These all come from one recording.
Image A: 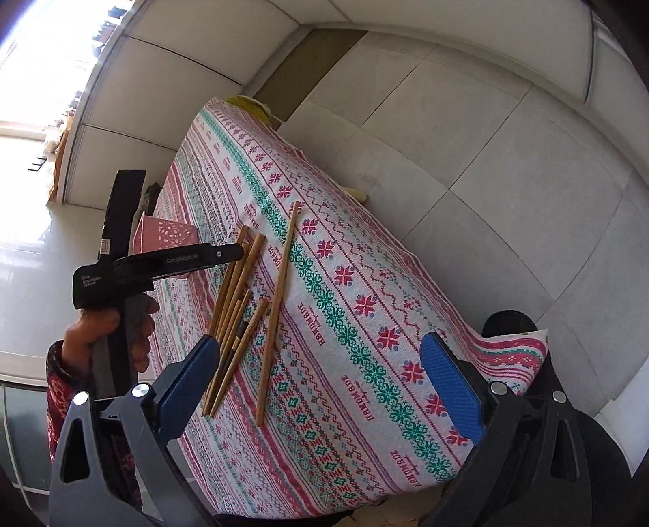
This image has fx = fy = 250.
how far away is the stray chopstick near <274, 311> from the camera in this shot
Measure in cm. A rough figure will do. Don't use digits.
Twenty-two centimetres
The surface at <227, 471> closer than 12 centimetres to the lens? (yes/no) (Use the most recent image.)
No
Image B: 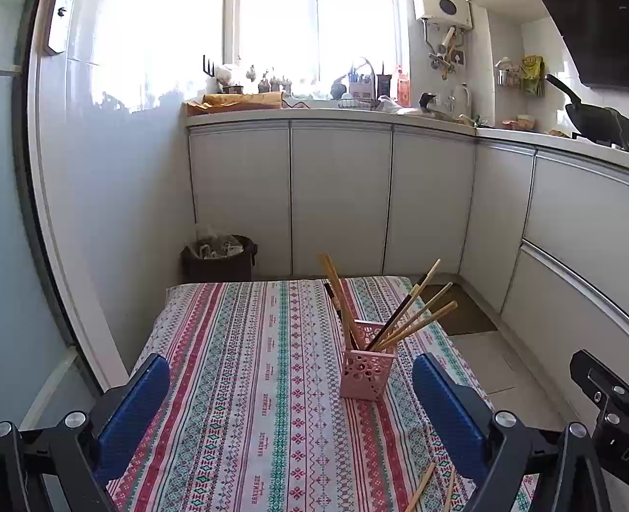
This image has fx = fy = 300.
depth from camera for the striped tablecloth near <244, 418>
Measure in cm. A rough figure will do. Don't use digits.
Thirty-seven centimetres
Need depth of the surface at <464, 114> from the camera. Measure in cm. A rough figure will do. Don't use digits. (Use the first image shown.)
Forty centimetres
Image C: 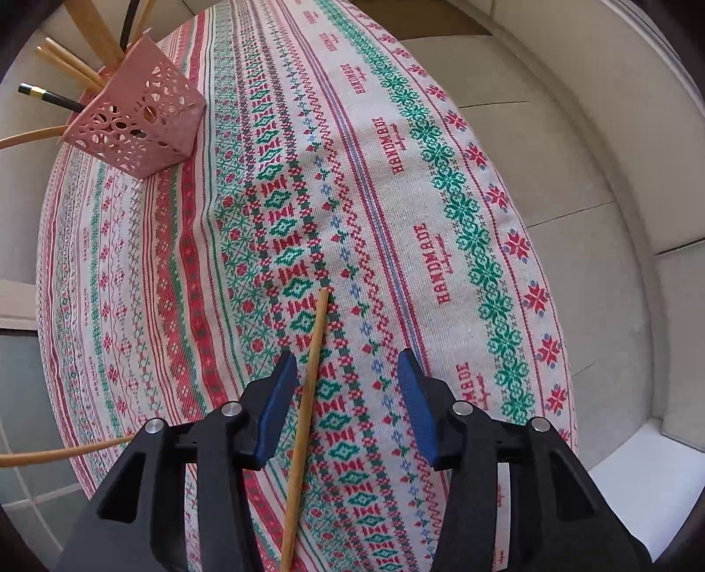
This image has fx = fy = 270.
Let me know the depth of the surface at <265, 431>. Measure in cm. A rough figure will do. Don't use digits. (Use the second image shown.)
Thirty-five centimetres
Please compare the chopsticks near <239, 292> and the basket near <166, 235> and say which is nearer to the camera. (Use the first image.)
The chopsticks
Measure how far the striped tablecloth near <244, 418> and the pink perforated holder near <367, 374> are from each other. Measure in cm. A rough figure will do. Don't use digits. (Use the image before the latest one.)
Eighteen centimetres
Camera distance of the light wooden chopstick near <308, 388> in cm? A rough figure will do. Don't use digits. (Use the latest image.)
Thirteen centimetres
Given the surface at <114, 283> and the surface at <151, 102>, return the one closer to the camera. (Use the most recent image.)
The surface at <151, 102>
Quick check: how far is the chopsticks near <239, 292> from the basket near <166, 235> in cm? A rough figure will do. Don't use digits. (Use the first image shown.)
Seventeen centimetres
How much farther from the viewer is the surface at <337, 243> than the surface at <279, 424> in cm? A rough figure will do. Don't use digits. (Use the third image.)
Five centimetres
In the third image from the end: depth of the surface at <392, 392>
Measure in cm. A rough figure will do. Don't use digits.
Fifteen centimetres
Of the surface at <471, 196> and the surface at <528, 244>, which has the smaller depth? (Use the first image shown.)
The surface at <528, 244>
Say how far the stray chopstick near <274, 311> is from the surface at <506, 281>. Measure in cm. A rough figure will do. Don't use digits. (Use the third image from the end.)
Thirty-nine centimetres
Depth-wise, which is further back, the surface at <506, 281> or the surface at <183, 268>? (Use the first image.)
The surface at <506, 281>
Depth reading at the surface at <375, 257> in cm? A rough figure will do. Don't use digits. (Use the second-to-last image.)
One hundred twenty-eight centimetres
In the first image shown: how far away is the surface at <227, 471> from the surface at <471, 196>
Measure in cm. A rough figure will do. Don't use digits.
Sixty-four centimetres
